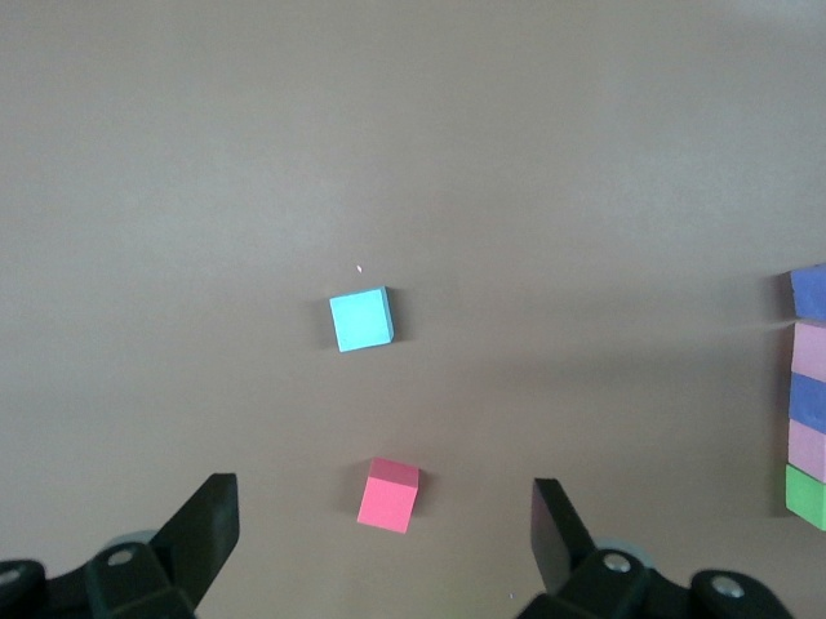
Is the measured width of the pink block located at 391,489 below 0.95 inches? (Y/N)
N

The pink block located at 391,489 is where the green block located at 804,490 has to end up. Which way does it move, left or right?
left

